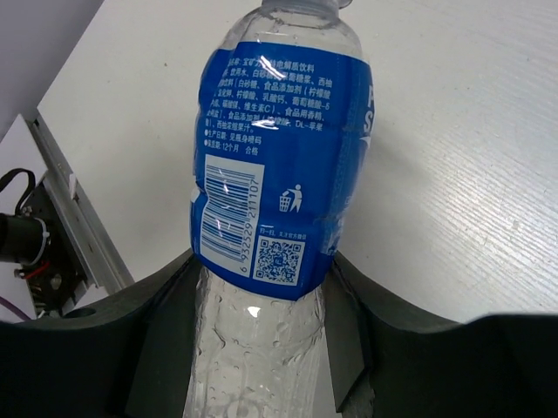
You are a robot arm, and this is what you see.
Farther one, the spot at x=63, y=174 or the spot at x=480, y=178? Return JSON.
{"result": "spot at x=63, y=174"}
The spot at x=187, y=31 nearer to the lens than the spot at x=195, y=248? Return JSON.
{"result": false}
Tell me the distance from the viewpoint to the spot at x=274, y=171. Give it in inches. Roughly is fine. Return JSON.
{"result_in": 4}
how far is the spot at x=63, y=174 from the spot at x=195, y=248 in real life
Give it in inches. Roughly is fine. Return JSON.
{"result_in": 20}
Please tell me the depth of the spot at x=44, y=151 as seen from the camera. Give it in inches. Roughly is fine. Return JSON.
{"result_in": 22}
